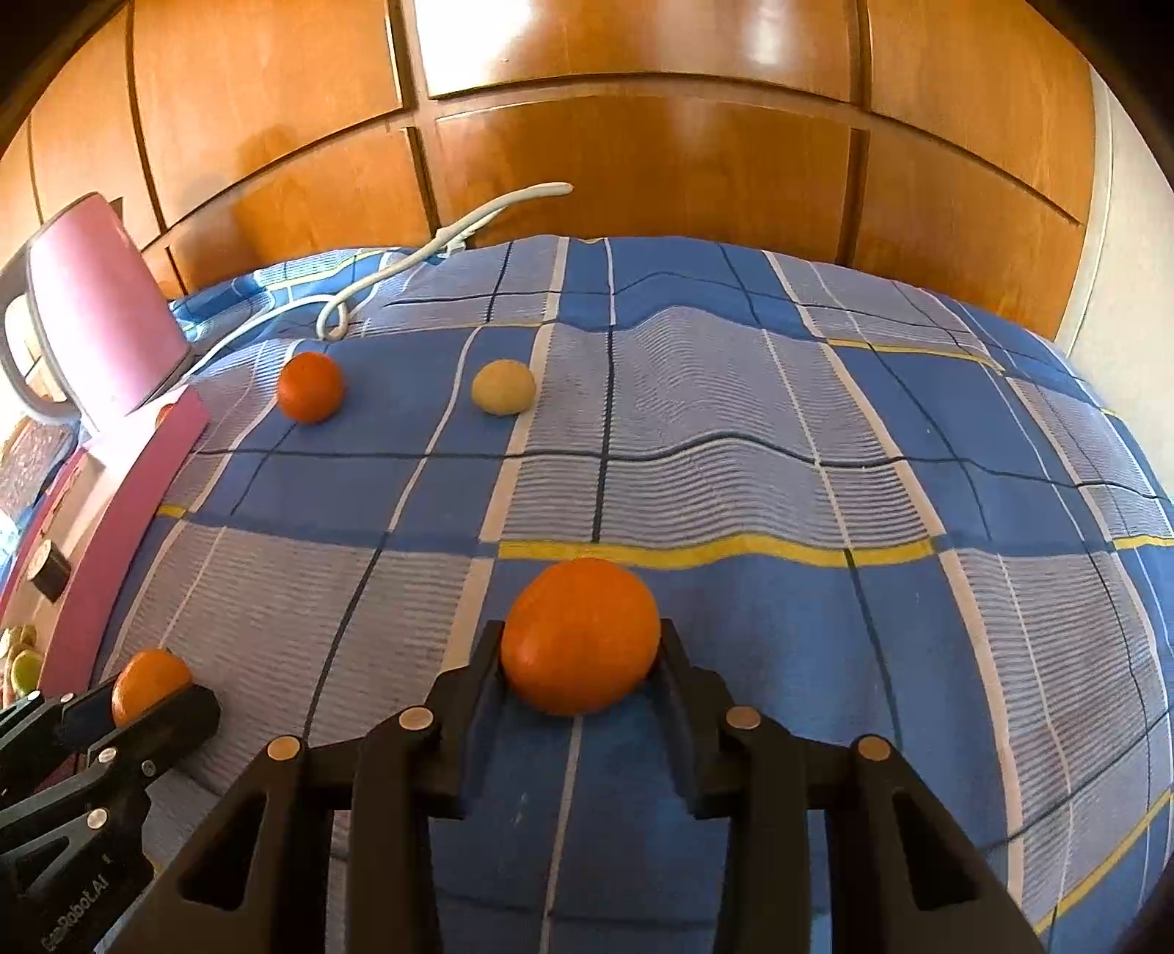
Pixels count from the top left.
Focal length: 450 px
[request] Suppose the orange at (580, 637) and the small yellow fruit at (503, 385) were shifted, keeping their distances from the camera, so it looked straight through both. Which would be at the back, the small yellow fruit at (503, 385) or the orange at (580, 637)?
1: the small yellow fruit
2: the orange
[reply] 1
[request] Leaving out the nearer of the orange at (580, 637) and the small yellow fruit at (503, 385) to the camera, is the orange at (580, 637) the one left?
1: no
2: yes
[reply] 1
